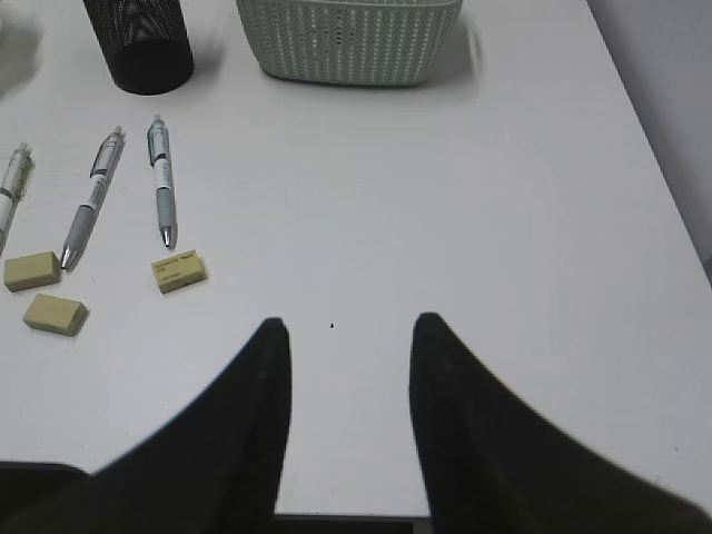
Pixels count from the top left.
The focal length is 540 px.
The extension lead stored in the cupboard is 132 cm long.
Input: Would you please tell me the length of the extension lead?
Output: The extension lead is 132 cm long.
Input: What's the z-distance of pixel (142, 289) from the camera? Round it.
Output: Close to 38 cm.
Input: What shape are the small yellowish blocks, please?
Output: Rectangular blocks
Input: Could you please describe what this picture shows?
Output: A dark two-fingered gripper is held over a white table with some pens, small yellowish blocks, a grey basket and a black container on it.
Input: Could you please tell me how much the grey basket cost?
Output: I'm afraid the photo can't tell me what the basket cost.
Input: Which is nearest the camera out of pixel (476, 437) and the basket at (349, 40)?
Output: Pixel (476, 437) is closer.
